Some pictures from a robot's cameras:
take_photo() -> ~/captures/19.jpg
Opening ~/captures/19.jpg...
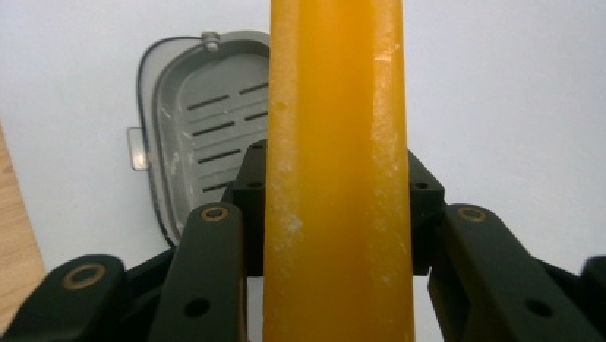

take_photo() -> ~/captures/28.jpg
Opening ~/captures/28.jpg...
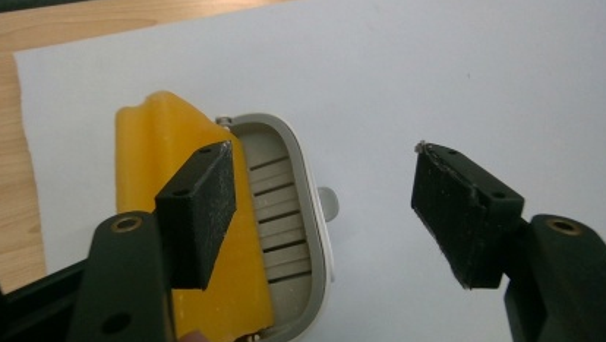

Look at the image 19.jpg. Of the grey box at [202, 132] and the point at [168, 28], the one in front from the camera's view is the grey box at [202, 132].
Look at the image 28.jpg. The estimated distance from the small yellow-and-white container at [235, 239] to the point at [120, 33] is 8.2 in.
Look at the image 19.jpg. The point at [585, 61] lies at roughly 10.3 in from the camera.
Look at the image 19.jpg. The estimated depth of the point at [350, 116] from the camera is 3.0 in.
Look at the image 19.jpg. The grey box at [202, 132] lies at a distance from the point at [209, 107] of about 0.6 in.
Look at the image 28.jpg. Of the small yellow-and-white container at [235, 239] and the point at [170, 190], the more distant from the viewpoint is the small yellow-and-white container at [235, 239].
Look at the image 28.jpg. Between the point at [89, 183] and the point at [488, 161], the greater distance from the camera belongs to the point at [488, 161].
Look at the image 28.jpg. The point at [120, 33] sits 10.1 in from the camera.
